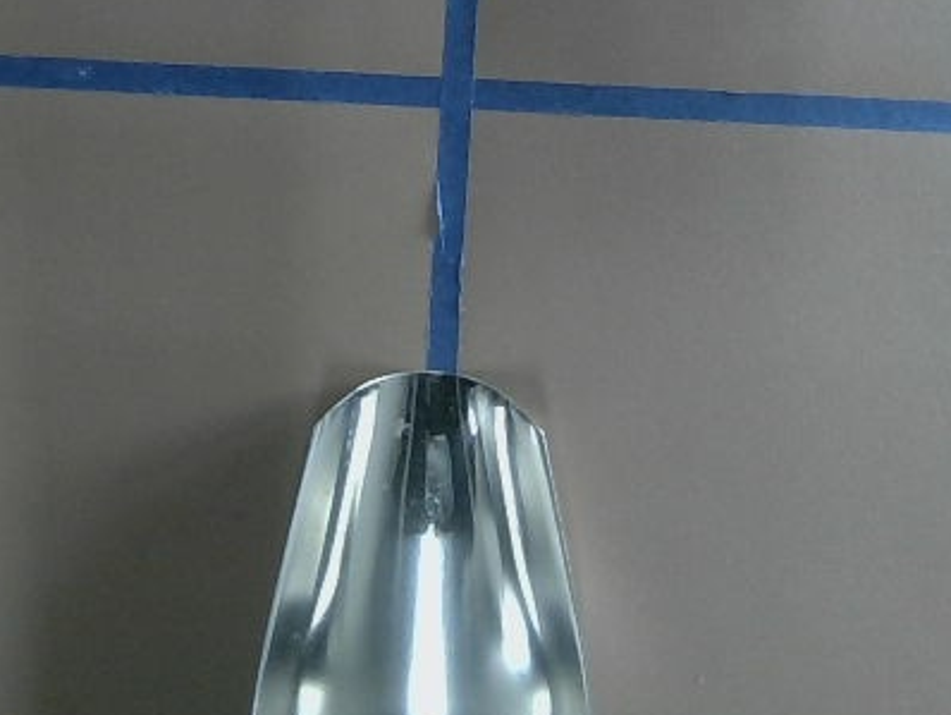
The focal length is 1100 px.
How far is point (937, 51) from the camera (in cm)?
35.6
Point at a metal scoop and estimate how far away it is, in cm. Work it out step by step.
Position in the image: (421, 665)
Edges: (278, 590), (569, 590)
Apparent size = 569 - 278 = 291 px
Real size: about 8.8 cm
Distance = focal length * real size / apparent size = 1100 * 8.8 / 291 = 33.3 cm
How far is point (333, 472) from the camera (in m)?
0.34
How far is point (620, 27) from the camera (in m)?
0.35
